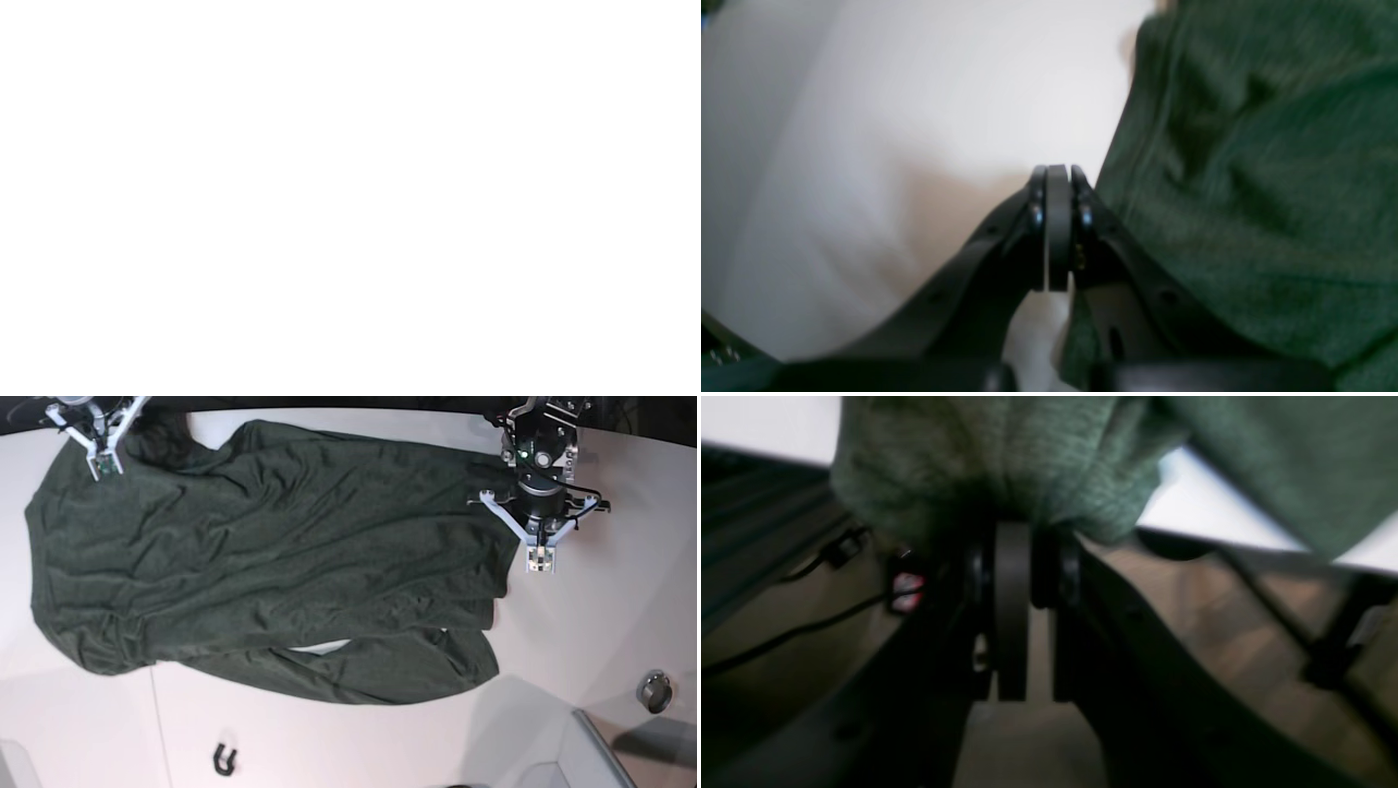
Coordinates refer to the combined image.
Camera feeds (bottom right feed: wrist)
The direct distance between the surface at <1238, 632> and the surface at <798, 519> works out to 1014 millimeters.
The distance from the camera to the surface at <1183, 580> comes out to 1010 millimeters.
The distance from the camera to the surface at <819, 669> is 1092 millimeters.
Between the surface at <1238, 632> and the surface at <1131, 615>, the object deeper in the scene is the surface at <1238, 632>.
Measured from the camera, the farther of the surface at <1004, 742> and the surface at <1162, 636> is the surface at <1004, 742>.
Looking through the camera, the surface at <798, 519> is about 314 millimeters away.
